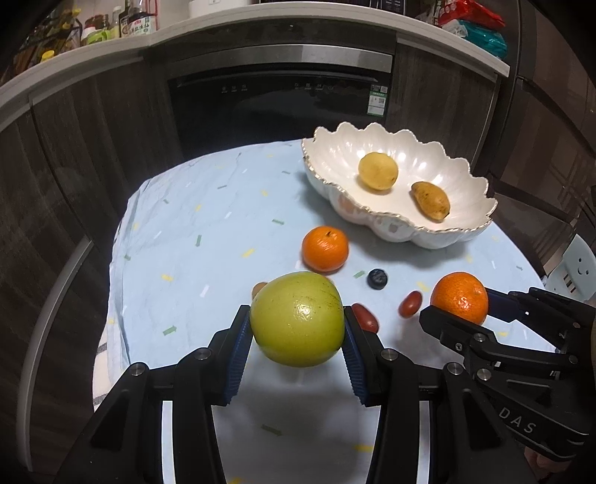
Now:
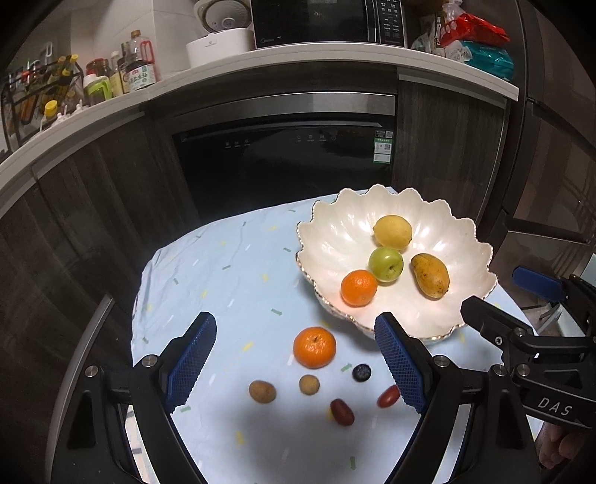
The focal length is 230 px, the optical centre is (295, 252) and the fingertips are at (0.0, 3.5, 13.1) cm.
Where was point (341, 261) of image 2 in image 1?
[339, 180]
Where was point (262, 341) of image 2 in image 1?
[264, 248]
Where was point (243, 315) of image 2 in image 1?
[242, 225]
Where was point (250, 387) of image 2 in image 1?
[253, 290]
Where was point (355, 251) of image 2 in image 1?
[350, 174]
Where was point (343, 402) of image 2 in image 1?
[364, 307]
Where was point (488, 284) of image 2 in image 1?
[486, 210]
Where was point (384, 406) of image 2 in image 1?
[406, 315]
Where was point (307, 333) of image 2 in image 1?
[318, 230]
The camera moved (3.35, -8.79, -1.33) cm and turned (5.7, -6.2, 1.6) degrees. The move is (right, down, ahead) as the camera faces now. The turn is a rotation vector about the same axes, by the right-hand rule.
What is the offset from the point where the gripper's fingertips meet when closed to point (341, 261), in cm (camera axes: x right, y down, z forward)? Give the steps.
Match in image 1: (339, 180)
Lens distortion: small
Without the rotation = (339, 180) rotated by (-5.7, 6.2, -1.6) degrees = (362, 201)
Shift in y = 201 − 261 = -60 px
Pixels from centre = 201 − 252 = -51 px
Depth = (focal length × move down − pixels from centre × move ahead) ÷ shift = (230 × (-8.79) − (-51) × (-1.33)) ÷ (-60) = (-2021.7 − 67.83) ÷ (-60) = -2089.53 ÷ (-60) = 34.8 cm
Right of the camera ≈ 7.1 cm
Down from the camera ≈ 1.3 cm
From the fingertips = (right, down, depth) − fingertips = (7.1, 1.3, 34.8) − (0.0, 3.5, 13.1) = (7.1, -2.2, 21.7) cm
Between the fingers? no
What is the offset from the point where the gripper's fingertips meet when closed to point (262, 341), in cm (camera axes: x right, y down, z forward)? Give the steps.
Match in image 1: (264, 248)
Lens distortion: too large to triangulate
Depth ≈ 26.2 cm
Right of the camera ≈ -4.0 cm
Down from the camera ≈ 10.8 cm
From the fingertips = (right, down, depth) − fingertips = (-4.0, 10.8, 26.2) − (0.0, 3.5, 13.1) = (-4.0, 7.3, 13.1) cm
Between the fingers? no
